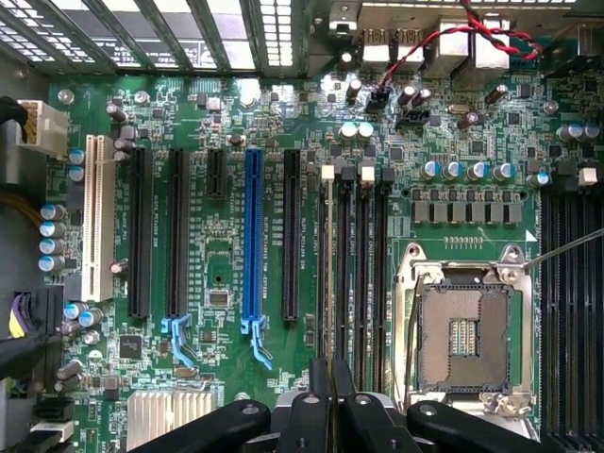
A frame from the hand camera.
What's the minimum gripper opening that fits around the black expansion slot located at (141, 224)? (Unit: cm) 1.2cm
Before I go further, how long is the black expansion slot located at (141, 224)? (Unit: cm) 9.0cm
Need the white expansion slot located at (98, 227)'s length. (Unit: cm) 8.5cm
